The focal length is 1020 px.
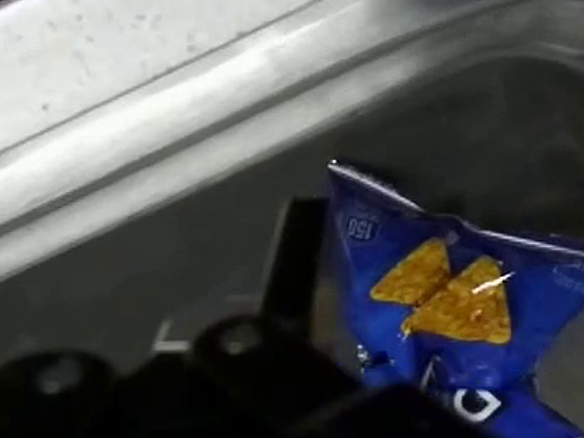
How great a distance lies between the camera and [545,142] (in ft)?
1.15

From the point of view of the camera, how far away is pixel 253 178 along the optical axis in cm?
35.2

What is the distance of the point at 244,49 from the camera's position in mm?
321

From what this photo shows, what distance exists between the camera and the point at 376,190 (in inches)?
14.33

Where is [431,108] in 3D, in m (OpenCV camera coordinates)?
(0.047, -0.037, 0.337)

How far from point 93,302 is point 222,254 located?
0.05 metres

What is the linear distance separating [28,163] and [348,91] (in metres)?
0.10

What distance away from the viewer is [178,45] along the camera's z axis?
1.060 feet

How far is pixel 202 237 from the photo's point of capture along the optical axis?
1.203ft

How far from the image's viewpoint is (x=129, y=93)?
0.33 metres

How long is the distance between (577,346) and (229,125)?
18.5 cm

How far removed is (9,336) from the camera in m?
0.39

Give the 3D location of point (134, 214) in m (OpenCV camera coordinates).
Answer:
(-0.052, -0.002, 0.354)

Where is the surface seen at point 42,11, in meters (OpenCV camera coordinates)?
(-0.076, -0.064, 0.322)

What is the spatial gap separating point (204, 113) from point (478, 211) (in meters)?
0.11

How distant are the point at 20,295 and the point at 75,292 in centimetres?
1.8

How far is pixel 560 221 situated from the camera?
14.97 inches
